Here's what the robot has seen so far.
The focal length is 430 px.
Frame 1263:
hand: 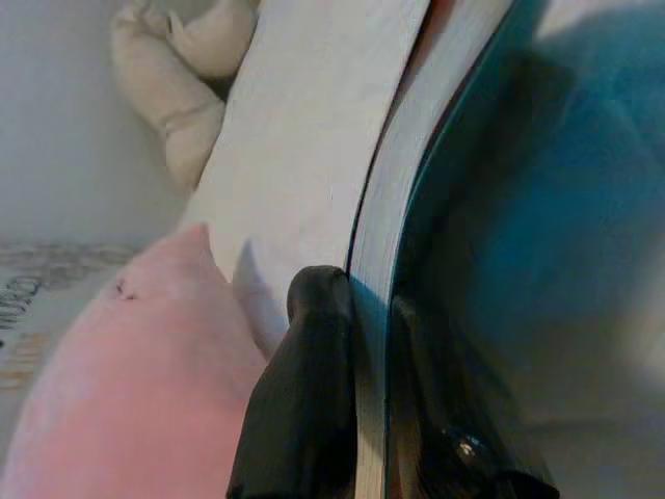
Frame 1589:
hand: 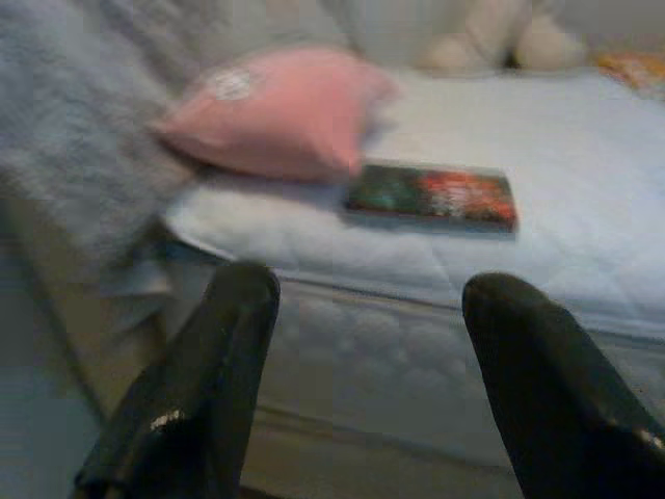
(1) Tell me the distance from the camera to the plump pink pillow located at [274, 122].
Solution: Around 522 mm
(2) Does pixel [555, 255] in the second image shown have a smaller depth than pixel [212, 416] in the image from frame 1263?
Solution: No
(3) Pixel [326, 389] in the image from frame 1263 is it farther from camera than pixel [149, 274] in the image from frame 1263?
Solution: No
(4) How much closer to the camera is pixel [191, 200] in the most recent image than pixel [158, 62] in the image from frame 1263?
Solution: 407 mm
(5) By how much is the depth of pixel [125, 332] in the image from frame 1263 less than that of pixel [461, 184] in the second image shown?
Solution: 278 mm
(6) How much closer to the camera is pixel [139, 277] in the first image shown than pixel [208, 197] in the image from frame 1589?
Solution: 210 mm
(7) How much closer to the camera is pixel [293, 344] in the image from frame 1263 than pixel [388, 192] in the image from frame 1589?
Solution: 478 mm
